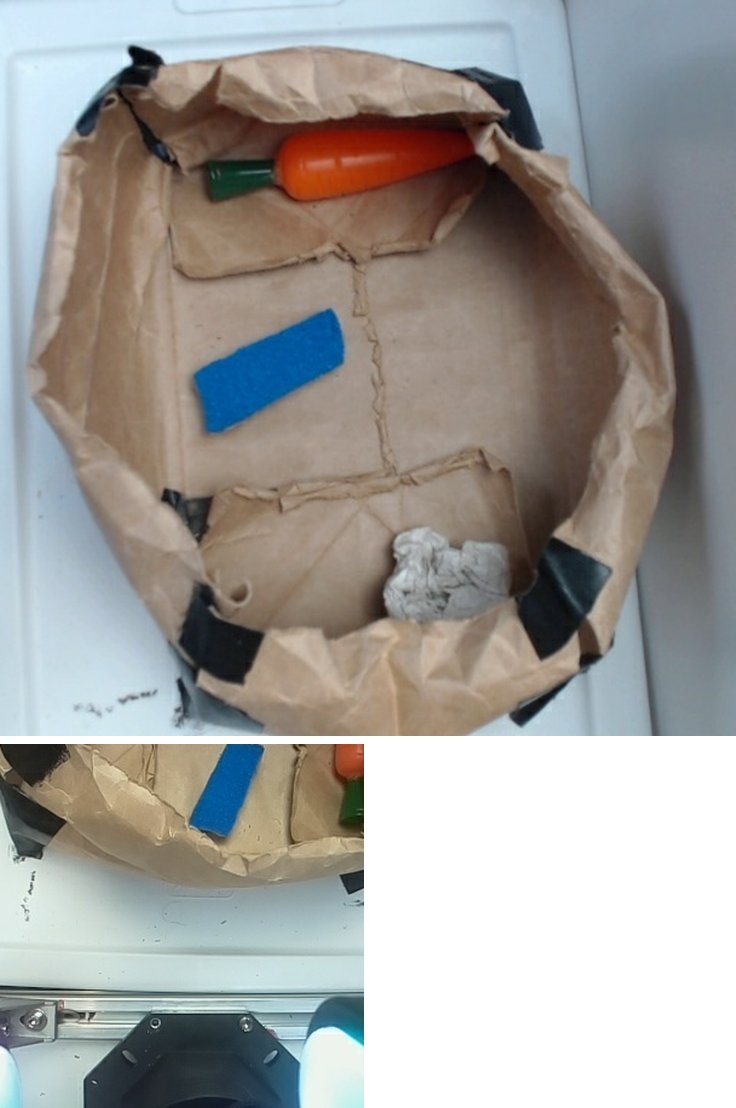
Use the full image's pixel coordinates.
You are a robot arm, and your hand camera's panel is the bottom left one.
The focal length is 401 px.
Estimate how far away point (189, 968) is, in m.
0.276
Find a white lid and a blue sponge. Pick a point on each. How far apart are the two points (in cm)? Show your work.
White lid: pixel (202, 927), depth ≈ 27.8 cm
Blue sponge: pixel (228, 785), depth ≈ 26.6 cm
Gap in the image plane ≈ 9.7 cm
Depth gap = 27.8 − 26.6 = 1.2 cm
Straight-line distance = √(gap in the image plane² + depth gap²) = √(9.7² + 1.2²) = 9.8 cm
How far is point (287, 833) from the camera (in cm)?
28.4
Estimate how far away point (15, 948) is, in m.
0.277
